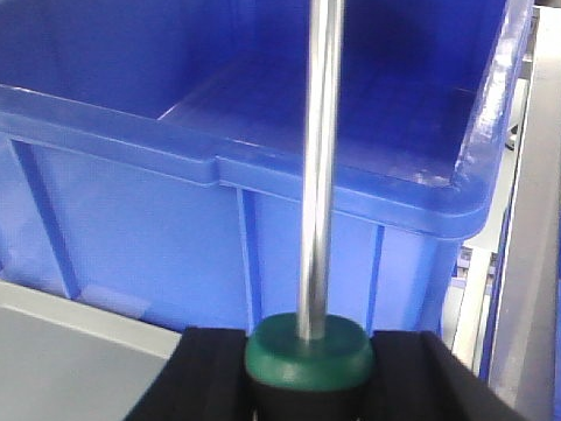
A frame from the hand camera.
Input: Of the two, the spot at (x=369, y=217) and the spot at (x=156, y=280), which one is farther back? Answer in JSON.
Output: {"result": "spot at (x=156, y=280)"}
Input: Of the two, the spot at (x=477, y=266) and the spot at (x=47, y=47), which one is farther back? Answer in JSON.
Output: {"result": "spot at (x=477, y=266)"}
Input: How far is the spot at (x=83, y=241) from where the picture was taken? Report lengths in centimeters. Answer in JSON.
Output: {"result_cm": 36.7}
Input: Estimate the camera's range to the spot at (x=103, y=381). Report lengths in centimeters. Answer in JSON.
Output: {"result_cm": 36.5}
Input: Depth estimate for the spot at (x=7, y=392), please. Report lengths in centimeters. Answer in JSON.
Output: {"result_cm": 36.2}
